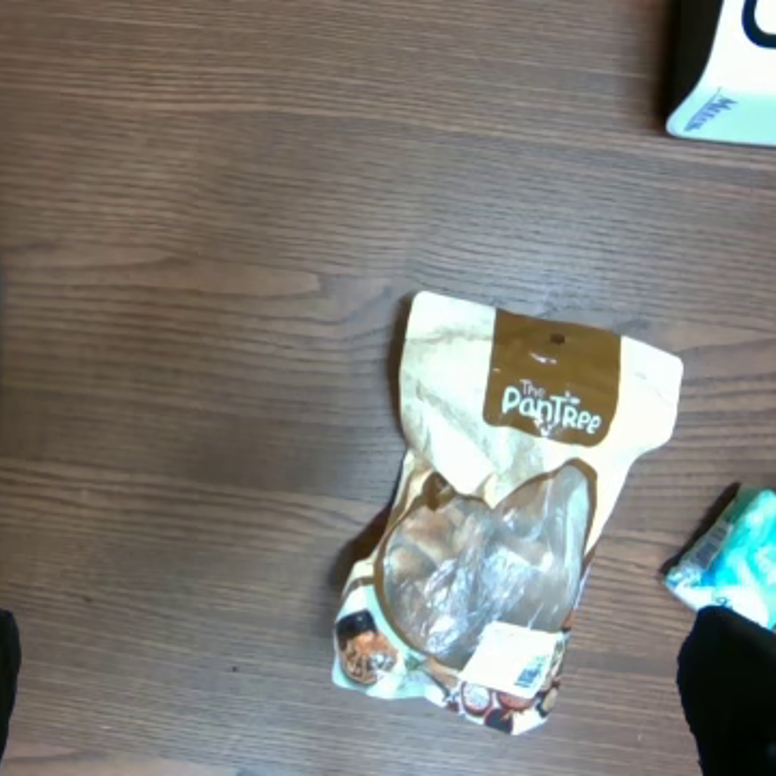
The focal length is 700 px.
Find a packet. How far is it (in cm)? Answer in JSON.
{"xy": [535, 397], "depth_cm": 35.3}
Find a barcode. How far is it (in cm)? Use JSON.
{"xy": [531, 671], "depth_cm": 37.2}
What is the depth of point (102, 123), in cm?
38.9
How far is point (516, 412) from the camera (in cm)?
35.3
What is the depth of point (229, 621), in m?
0.397
